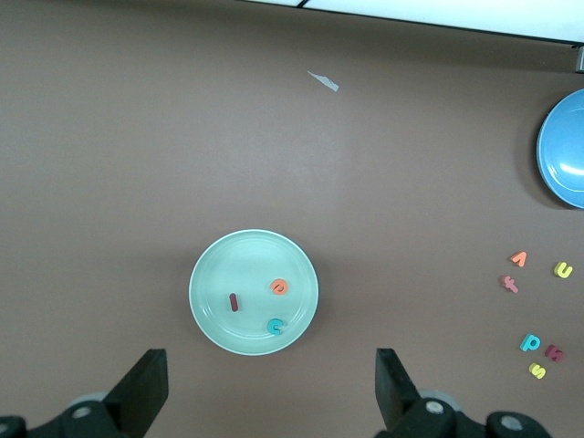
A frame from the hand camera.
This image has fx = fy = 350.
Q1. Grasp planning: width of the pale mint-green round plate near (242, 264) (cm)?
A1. Approximately 19.8 cm.

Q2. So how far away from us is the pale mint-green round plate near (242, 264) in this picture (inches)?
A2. Approximately 22.0 in.

